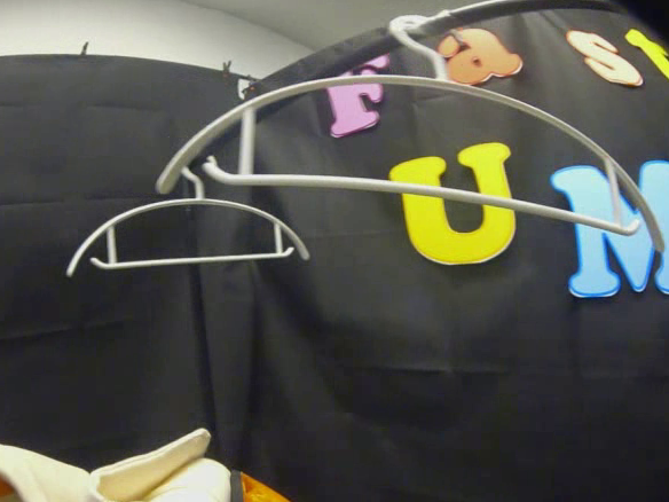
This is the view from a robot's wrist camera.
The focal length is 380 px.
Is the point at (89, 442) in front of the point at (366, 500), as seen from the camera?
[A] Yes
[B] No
[A] Yes

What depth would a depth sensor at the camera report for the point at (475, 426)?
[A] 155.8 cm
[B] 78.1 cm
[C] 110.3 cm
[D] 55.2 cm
[B] 78.1 cm

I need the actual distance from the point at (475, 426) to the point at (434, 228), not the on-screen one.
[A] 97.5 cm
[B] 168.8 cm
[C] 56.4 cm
[C] 56.4 cm

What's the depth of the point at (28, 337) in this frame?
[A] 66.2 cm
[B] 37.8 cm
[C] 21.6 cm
[A] 66.2 cm

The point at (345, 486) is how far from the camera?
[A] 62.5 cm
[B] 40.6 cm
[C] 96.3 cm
[C] 96.3 cm

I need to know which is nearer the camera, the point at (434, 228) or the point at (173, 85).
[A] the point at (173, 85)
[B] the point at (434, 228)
[B] the point at (434, 228)

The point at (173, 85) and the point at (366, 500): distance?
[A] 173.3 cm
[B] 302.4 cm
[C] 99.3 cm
[A] 173.3 cm

